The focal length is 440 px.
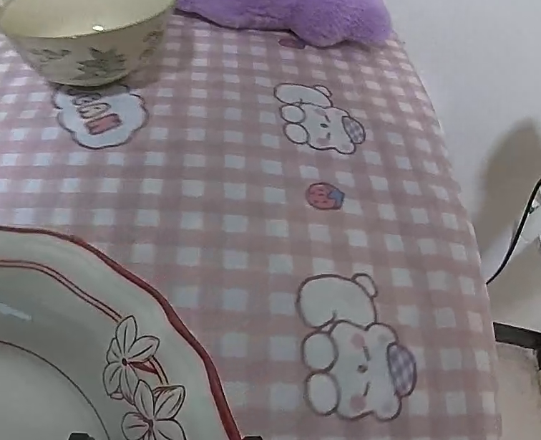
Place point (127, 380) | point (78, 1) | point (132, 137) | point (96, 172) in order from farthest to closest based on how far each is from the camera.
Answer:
point (78, 1)
point (132, 137)
point (96, 172)
point (127, 380)

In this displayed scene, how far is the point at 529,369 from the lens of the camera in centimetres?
110.1

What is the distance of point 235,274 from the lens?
0.742 feet

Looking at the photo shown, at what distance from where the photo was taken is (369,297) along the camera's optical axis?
0.235m

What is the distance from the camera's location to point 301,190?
10.74 inches

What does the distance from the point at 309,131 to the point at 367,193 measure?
0.062 metres

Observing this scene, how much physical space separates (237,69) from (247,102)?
0.154 feet

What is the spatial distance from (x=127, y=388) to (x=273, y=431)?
96mm

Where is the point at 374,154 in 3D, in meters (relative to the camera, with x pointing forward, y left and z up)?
(0.311, -0.075, 0.049)

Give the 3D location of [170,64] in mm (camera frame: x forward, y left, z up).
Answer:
(340, 73, 129)

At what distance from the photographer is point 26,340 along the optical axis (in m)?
0.120

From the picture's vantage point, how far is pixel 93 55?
0.249m

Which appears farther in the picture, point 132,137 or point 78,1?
point 78,1

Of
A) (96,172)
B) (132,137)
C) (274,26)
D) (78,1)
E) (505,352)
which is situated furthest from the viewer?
(505,352)

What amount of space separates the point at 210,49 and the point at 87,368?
312 mm

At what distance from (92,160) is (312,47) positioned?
9.38 inches

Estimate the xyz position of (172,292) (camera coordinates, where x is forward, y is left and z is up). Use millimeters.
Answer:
(213, 48, -36)

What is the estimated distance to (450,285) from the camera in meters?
0.253

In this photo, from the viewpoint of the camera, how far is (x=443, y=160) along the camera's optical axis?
32.7 cm

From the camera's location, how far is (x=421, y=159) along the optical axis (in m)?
0.320

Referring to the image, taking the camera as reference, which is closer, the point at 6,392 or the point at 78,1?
the point at 6,392

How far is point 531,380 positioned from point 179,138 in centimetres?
125.2
